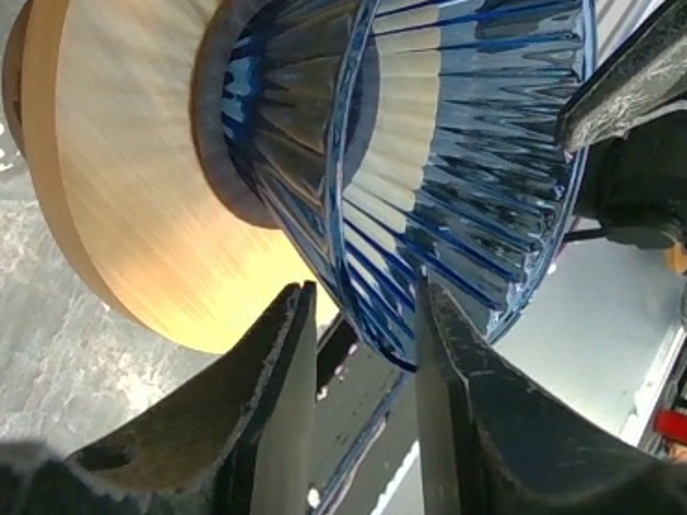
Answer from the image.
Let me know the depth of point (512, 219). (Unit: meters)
0.19 m
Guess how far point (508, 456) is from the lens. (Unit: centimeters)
7 cm
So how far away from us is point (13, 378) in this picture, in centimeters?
31 cm
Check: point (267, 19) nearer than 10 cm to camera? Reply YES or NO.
NO
